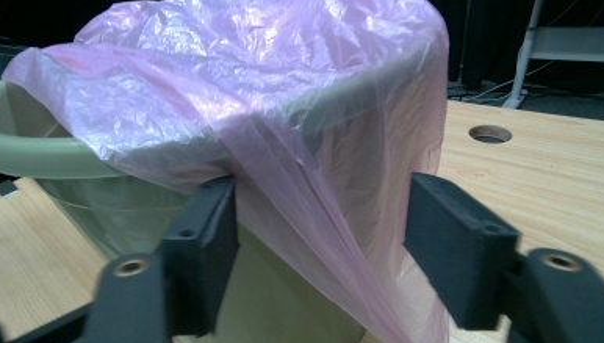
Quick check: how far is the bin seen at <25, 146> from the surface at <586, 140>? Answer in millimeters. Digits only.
517
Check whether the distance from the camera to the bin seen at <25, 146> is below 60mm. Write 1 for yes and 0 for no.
0
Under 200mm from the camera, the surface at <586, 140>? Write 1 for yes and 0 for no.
0
